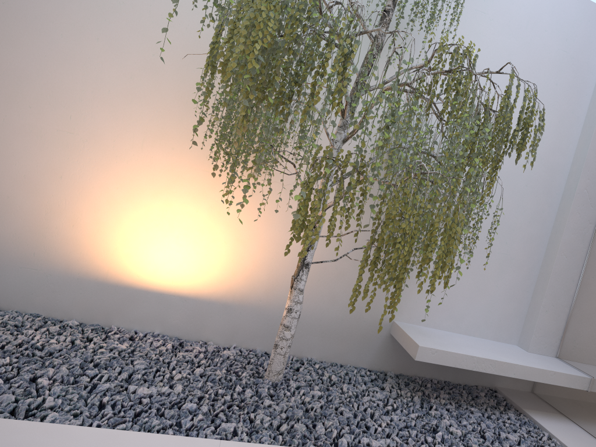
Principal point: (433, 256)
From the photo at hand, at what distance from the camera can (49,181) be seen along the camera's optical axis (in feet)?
9.93

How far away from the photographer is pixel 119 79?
308cm

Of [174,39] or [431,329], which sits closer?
[174,39]

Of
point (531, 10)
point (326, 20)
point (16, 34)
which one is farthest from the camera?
point (531, 10)

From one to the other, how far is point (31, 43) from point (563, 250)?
153 inches

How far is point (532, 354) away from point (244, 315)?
228 cm

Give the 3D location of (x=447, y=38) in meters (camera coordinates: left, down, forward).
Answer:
(-0.04, -1.13, 2.53)

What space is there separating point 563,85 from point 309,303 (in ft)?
8.89

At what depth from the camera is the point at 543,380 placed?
3.61 m

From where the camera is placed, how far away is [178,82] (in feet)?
10.5

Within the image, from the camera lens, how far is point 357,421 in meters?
2.79

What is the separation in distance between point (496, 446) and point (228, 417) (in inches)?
60.8

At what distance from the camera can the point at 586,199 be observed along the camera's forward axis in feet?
13.5

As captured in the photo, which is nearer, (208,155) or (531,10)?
(208,155)

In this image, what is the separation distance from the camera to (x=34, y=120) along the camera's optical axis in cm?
296

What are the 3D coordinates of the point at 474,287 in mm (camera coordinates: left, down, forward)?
(-324, 260, 4084)

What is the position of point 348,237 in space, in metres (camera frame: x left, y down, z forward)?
(0.66, -0.15, 3.68)

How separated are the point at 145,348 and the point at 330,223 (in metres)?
1.64

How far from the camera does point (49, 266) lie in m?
3.08

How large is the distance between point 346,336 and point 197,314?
106 centimetres

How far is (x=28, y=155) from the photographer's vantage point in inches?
117

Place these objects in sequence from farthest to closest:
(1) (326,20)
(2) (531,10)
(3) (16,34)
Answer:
(2) (531,10) → (3) (16,34) → (1) (326,20)

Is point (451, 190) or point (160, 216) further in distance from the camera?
point (160, 216)
